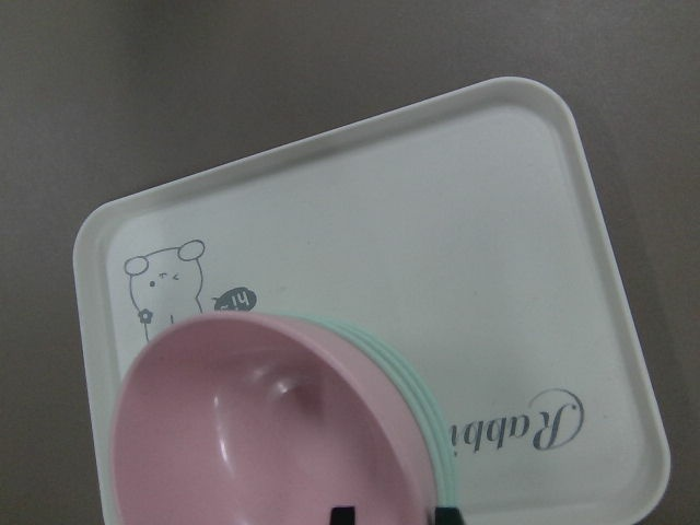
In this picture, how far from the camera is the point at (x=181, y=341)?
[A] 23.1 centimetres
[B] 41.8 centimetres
A
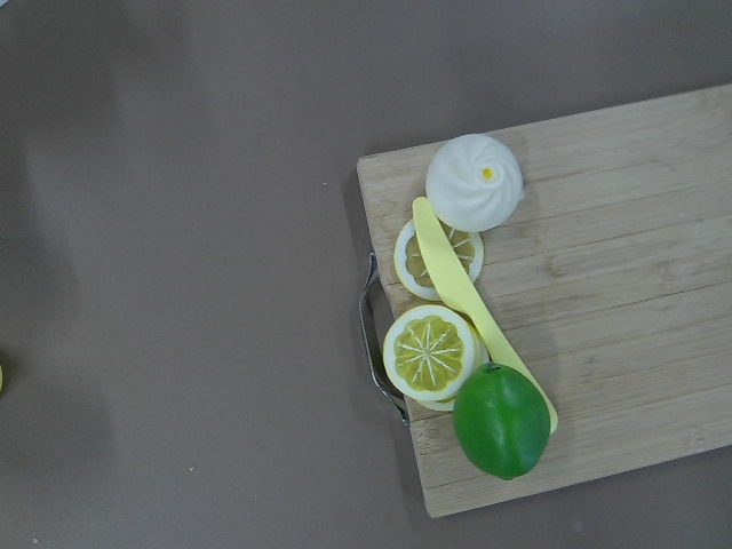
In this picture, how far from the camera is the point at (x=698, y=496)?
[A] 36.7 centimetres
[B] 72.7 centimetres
A
